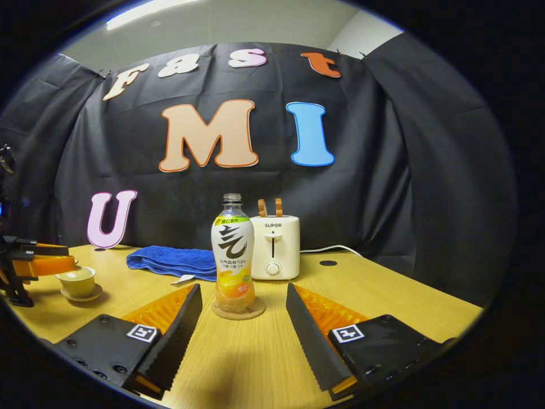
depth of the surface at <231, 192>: 64.4cm
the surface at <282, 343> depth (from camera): 17.4cm
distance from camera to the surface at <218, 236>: 22.9cm
